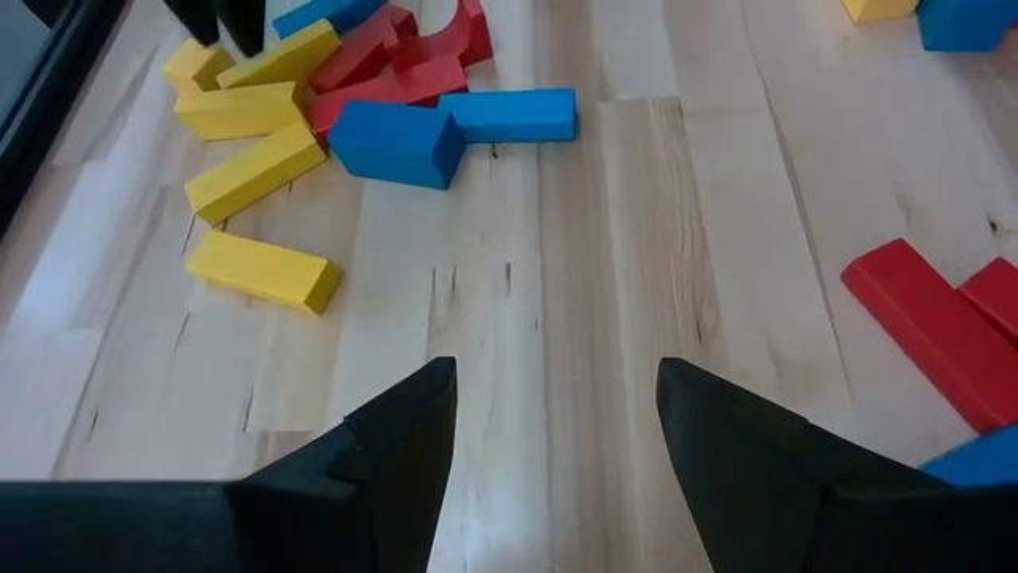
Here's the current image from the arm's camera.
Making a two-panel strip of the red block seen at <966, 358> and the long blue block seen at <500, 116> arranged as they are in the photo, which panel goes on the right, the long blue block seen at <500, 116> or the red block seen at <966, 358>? the red block
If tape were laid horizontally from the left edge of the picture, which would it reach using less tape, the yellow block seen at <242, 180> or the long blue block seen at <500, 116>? the yellow block
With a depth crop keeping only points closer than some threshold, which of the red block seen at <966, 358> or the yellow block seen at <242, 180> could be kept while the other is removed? the red block
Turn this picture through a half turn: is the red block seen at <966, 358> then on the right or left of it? left
